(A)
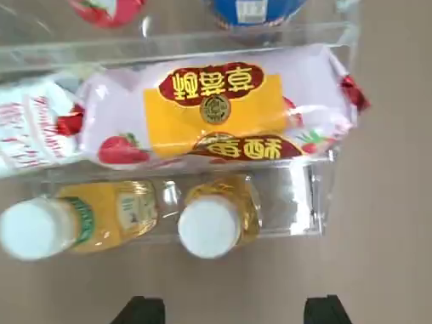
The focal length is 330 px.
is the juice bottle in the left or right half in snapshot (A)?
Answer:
left
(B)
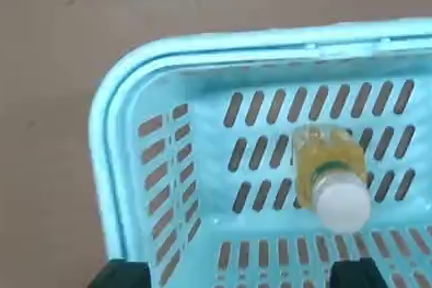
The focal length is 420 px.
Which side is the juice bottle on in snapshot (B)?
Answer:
right
